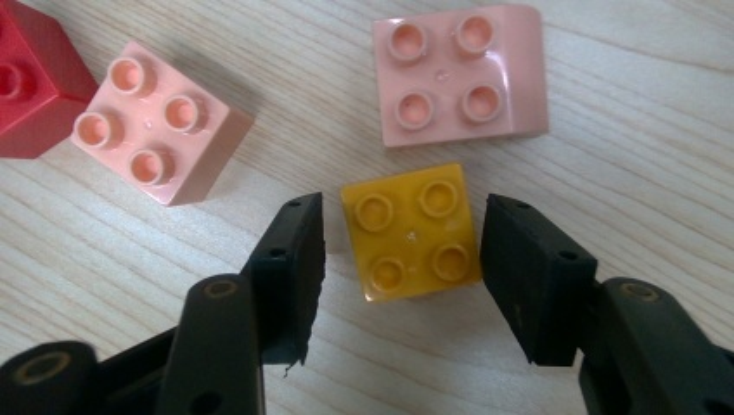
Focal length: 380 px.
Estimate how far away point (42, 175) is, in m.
0.119
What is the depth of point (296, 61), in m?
0.112
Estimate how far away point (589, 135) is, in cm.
11.1
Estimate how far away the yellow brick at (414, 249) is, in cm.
10.6
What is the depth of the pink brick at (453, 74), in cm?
10.6
